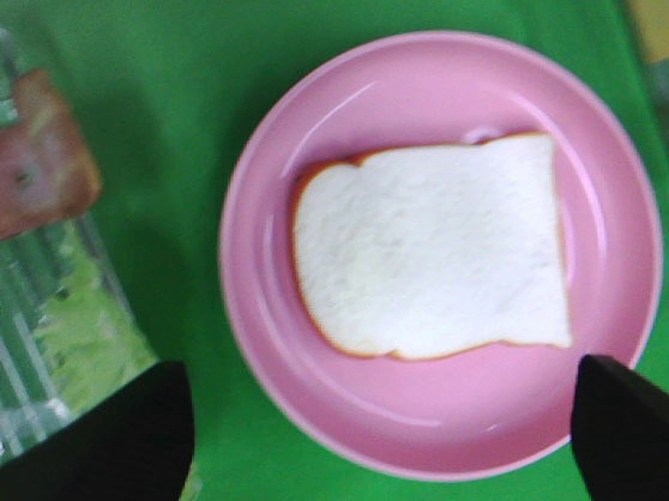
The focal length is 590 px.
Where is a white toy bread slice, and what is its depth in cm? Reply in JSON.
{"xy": [427, 249], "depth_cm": 26.8}
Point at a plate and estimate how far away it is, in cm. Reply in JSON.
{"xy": [477, 414], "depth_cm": 29.6}
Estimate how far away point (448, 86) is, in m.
0.28
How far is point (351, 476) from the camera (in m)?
0.29
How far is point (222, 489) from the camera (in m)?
0.28
